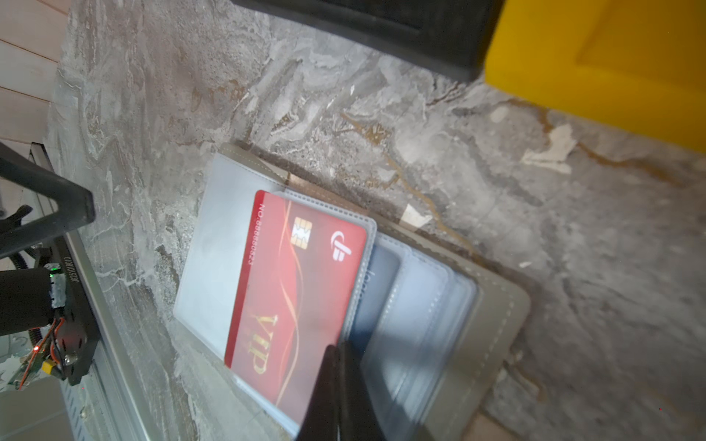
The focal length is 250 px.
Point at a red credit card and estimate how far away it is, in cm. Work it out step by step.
Location: (305, 248)
Edges: (262, 395), (313, 208)
Size in pixels = sqrt((313 - 262)^2 + (395 - 208)^2) = 194 px
True size: about 8.4 cm
Distance = focal length * true size / size in pixels = 250 * 8.4 / 194 = 10.8 cm
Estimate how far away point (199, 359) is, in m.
0.16
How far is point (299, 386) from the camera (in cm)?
10.3
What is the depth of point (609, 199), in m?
0.07
